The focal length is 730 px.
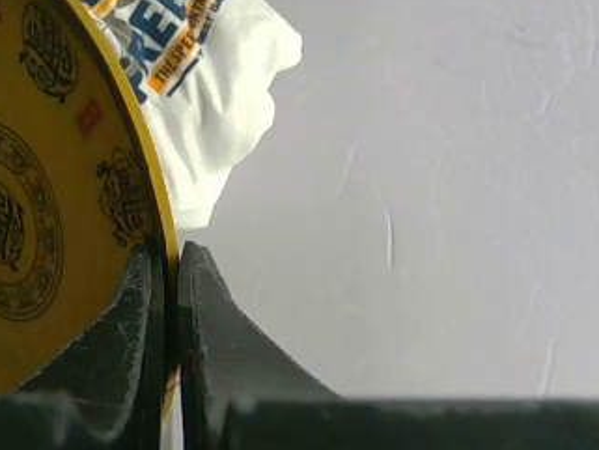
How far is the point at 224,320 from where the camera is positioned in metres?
0.102

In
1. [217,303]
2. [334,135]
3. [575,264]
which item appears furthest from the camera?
[334,135]

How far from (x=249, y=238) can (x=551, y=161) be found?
0.238 m

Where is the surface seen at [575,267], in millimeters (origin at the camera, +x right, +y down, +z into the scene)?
(197, 29, 568)

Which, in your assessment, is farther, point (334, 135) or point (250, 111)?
point (334, 135)

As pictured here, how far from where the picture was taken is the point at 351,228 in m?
0.598

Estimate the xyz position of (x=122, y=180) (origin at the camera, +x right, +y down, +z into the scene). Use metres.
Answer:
(-0.039, -0.010, 0.158)

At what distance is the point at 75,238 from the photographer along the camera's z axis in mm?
173

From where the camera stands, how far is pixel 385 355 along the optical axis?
58.5 centimetres

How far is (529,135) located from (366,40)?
0.482 ft

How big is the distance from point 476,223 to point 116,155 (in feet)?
1.509

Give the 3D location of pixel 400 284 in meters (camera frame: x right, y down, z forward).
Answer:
(0.075, 0.045, 0.588)

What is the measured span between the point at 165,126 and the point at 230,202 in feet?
0.676

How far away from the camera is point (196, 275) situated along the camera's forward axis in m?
0.120

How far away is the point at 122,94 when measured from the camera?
0.138 m

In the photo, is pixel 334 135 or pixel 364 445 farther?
pixel 334 135

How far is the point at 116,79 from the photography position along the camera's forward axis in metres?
0.138

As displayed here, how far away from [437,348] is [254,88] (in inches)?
10.42

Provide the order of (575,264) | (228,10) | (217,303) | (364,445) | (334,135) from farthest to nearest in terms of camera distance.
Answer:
(334,135) → (575,264) → (228,10) → (217,303) → (364,445)

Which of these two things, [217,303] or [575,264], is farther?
[575,264]

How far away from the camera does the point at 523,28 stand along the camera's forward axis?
0.589 metres

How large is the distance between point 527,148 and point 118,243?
1.547ft

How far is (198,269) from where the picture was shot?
0.409ft
